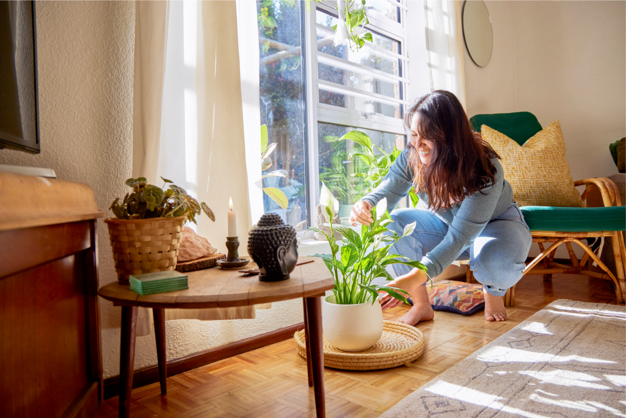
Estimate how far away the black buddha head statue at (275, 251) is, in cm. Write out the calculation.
Endpoints: (272, 212), (272, 281)
True size ≈ 13.6 cm
Apparent size = 281 - 212 = 69 px
Focal length ≈ 430 px
Distance from the camera = focal length * true size / apparent size = 430 * 13.6 / 69 = 84.8 cm
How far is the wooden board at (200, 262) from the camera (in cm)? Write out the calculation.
Endpoints: (175, 269), (225, 257)
True size ≈ 12.5 cm
Apparent size = sqrt((225 - 175)^2 + (269 - 257)^2) = 51 px
Distance from the camera = focal length * true size / apparent size = 430 * 12.5 / 51 = 105.4 cm
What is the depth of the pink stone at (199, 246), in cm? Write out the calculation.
Endpoints: (178, 249), (216, 249)
True size ≈ 9.6 cm
Apparent size = 216 - 178 = 38 px
Distance from the camera = focal length * true size / apparent size = 430 * 9.6 / 38 = 108.6 cm
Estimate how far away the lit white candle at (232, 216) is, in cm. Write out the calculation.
Endpoints: (230, 196), (233, 236)
True size ≈ 9.4 cm
Apparent size = sqrt((233 - 230)^2 + (236 - 196)^2) = 40 px
Distance from the camera = focal length * true size / apparent size = 430 * 9.4 / 40 = 101.0 cm
